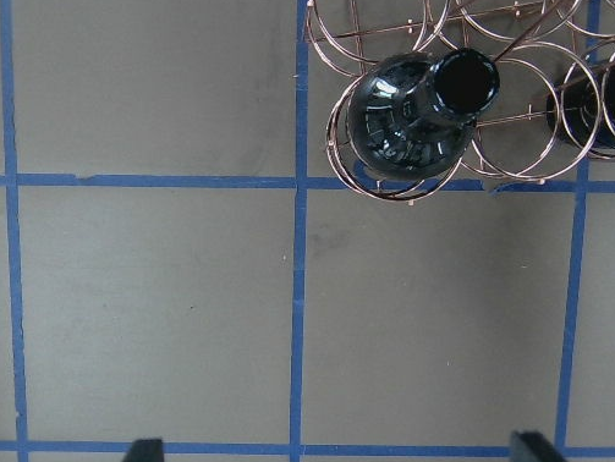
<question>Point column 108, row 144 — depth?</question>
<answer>47.1cm</answer>
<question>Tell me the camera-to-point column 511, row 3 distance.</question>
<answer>46.4cm</answer>
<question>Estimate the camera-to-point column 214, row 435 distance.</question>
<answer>50.4cm</answer>
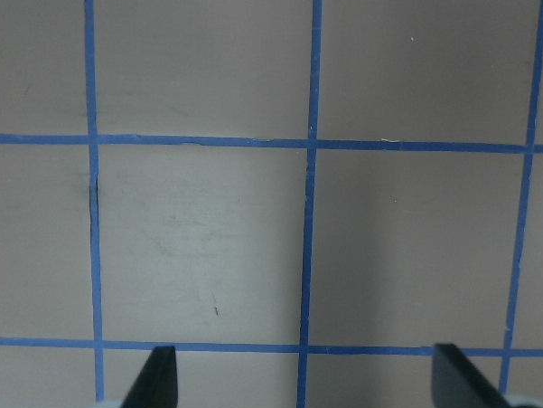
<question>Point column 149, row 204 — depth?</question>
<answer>46.9cm</answer>
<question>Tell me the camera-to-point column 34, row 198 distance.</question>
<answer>46.7cm</answer>
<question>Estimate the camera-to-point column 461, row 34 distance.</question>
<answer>44.5cm</answer>
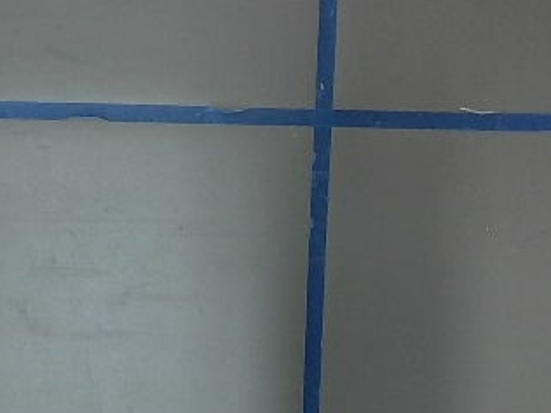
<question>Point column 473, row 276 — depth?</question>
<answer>47.1cm</answer>
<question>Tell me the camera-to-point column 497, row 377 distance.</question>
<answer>48.0cm</answer>
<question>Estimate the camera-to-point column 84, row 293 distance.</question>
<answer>46.3cm</answer>
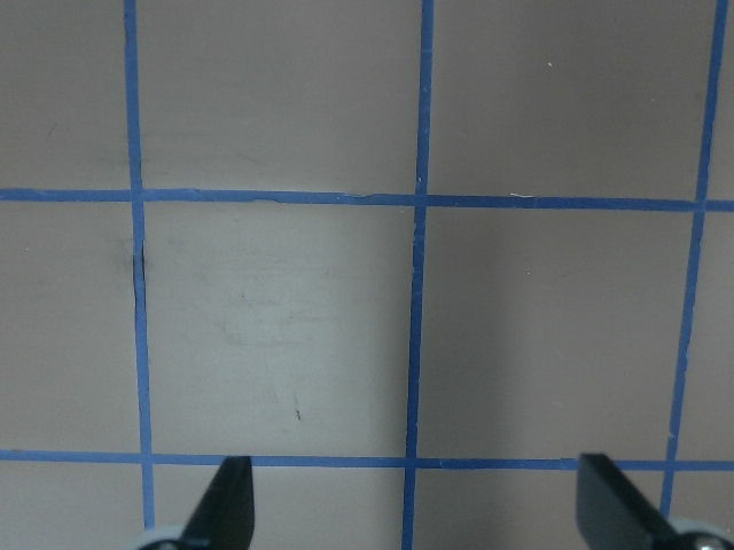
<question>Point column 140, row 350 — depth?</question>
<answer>46.9cm</answer>
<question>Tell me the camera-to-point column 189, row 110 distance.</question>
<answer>44.1cm</answer>
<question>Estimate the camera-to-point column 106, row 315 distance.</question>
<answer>46.5cm</answer>
